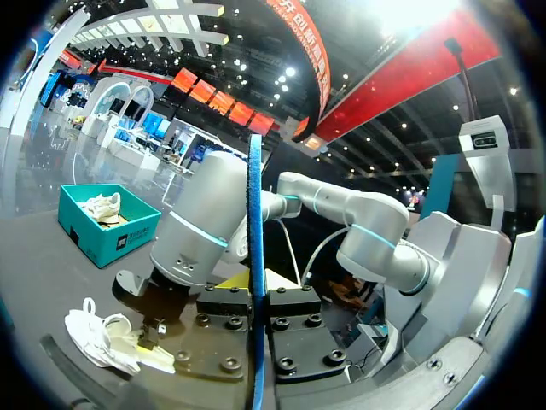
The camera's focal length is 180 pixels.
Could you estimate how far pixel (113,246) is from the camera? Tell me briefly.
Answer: 0.40m.
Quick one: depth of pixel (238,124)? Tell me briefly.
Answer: 6.74m or so.
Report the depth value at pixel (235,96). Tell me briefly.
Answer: 6.46m.
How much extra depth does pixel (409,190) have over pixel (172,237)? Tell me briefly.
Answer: 5.75m, approximately.
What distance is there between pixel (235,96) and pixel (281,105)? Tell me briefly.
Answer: approx 1.98m
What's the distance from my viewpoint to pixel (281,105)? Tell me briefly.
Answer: I'd estimate 6.26m.
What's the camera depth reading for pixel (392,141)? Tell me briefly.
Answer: I'd estimate 4.87m.
